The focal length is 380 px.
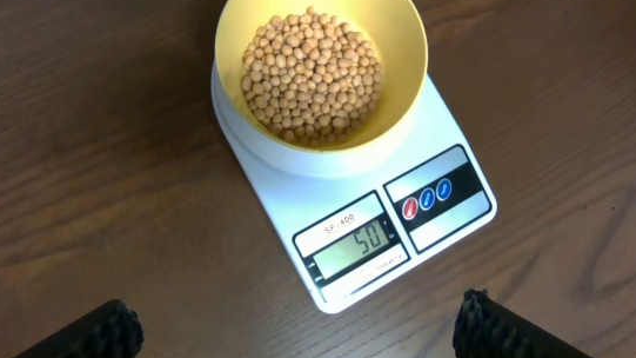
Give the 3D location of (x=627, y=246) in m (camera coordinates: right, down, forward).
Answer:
(0.242, 0.053, 0.309)

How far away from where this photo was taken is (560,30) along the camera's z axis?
0.34m

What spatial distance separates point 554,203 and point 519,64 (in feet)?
0.38

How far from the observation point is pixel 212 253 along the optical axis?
0.27m

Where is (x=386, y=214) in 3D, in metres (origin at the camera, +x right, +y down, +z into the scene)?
(0.047, 0.025, 0.268)

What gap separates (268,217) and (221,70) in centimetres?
10.2

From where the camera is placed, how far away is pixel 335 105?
0.25 meters

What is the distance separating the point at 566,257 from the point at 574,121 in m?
0.11

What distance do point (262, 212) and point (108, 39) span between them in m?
0.18

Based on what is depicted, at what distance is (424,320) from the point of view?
0.912 ft

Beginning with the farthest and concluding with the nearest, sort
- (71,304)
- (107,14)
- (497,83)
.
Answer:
1. (497,83)
2. (107,14)
3. (71,304)

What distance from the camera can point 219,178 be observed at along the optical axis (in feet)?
0.90

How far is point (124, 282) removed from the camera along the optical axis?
255 millimetres

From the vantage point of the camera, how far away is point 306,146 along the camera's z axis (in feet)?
0.80

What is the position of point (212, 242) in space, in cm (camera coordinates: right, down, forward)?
(-7.6, 4.5, 26.7)

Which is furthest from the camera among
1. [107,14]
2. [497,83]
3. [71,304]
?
[497,83]

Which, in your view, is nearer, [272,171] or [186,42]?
[272,171]

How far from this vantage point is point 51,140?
264 millimetres

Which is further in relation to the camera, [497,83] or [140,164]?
[497,83]

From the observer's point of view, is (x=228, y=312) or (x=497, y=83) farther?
(x=497, y=83)

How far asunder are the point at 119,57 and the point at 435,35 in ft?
0.82

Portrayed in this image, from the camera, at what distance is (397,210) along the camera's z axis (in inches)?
10.61
